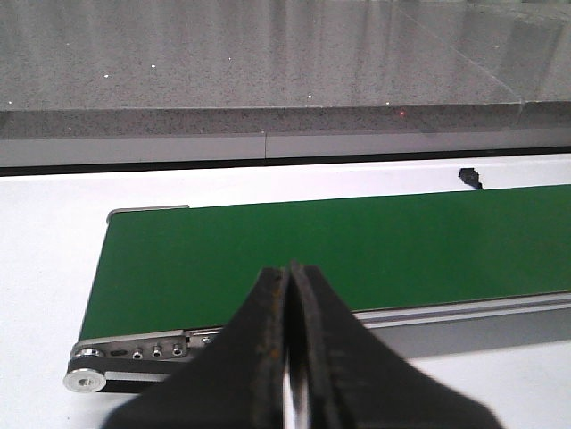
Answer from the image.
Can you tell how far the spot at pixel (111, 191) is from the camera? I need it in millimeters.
Its depth is about 581 mm.
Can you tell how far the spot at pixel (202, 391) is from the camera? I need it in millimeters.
Its depth is about 62 mm.
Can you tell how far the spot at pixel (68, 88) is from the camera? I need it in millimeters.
Its depth is about 610 mm.
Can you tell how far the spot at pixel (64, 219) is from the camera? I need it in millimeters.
Its depth is about 531 mm.
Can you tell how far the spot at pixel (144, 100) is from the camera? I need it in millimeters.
Its depth is about 589 mm.
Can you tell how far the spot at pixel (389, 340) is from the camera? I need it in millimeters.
Its depth is about 412 mm.
